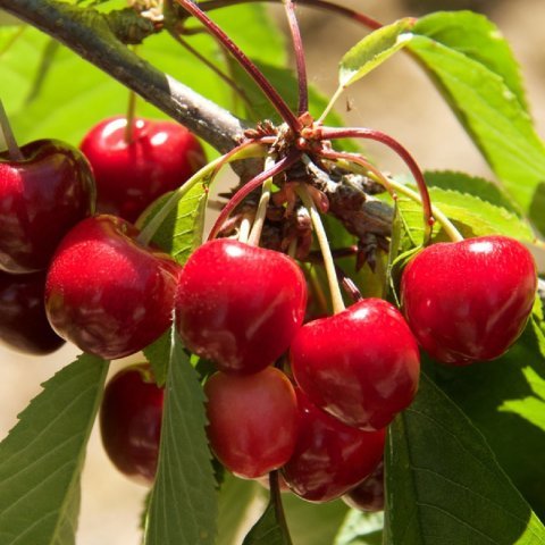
How wide do my fingers need to spread to hold the red cherry at (109,288)?
a) 5.1cm
b) 11.1cm
c) 1.1cm
d) 2.3cm
Answer:
d)
What depth would a depth sensor at the camera report for the cherry stem at (324,250)?
a) 40.6cm
b) 28.9cm
Answer:
b)
how far is the cherry stem at (324,250) from the cherry leaf at (374,50) in real life
a) 4.8cm
b) 8.9cm
Answer:
a)
Quick one: depth of the cherry leaf at (374,50)?
a) 14.4cm
b) 31.7cm
c) 6.6cm
Answer:
b)
